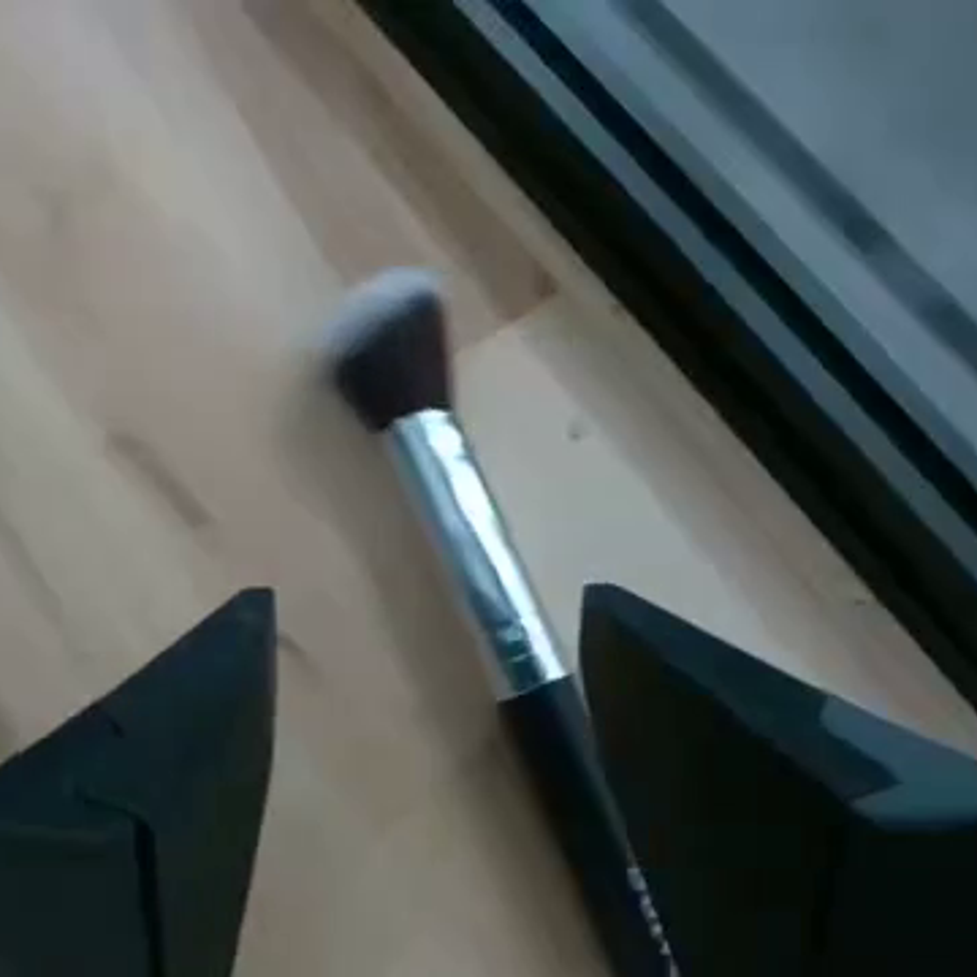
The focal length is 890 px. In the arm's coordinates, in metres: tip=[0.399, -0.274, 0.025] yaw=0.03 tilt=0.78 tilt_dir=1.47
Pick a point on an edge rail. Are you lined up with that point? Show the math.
Edge rail: at (774, 248)
Where the gripper would land, going straight down: (405, 678)
Gap right in the image ≈ 0.067 m
Gap up in the image ≈ 0.076 m
Image right, in the arm's axes = (cos(yaw), sin(yaw)) = (cos(0.03), sin(0.03)) = (1.000, 0.030)
Image up, in the arm's axes = (-sin(yaw), cos(yaw)) = (-0.030, 1.000)
Move = gap right * image right + gap up * image up = 0.067 * (1.000, 0.030) + 0.076 * (-0.030, 1.000) = (0.065, 0.078) m
Target = tip + move = (0.399, -0.274) + (0.065, 0.078) = (0.464, -0.196) m
Length of the move = sqrt(0.065^2 + 0.078^2) = 0.102 m
Lined up (within 0.02 m)? 0.102 >= 0.02, so no
